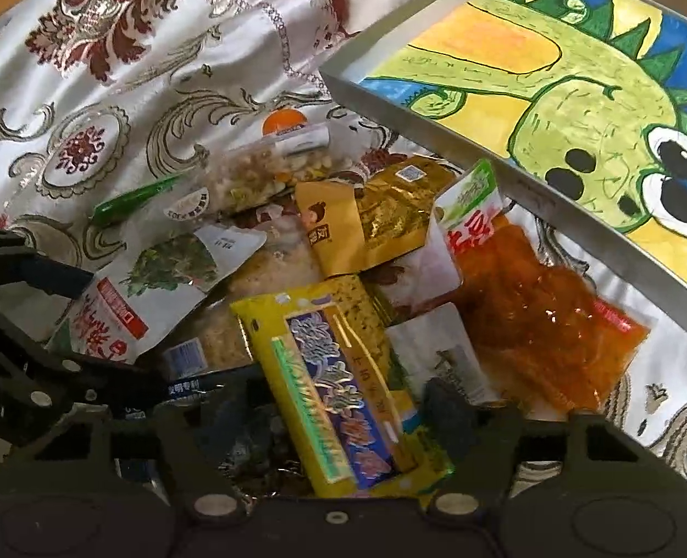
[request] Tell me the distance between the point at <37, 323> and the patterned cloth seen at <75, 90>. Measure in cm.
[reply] 22 centimeters.
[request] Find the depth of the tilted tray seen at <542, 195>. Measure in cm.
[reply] 18 centimeters.
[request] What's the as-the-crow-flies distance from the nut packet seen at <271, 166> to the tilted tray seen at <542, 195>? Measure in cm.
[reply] 15 centimeters.
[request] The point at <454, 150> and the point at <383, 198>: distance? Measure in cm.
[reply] 5 centimeters.
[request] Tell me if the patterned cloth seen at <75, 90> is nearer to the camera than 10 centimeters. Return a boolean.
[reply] False
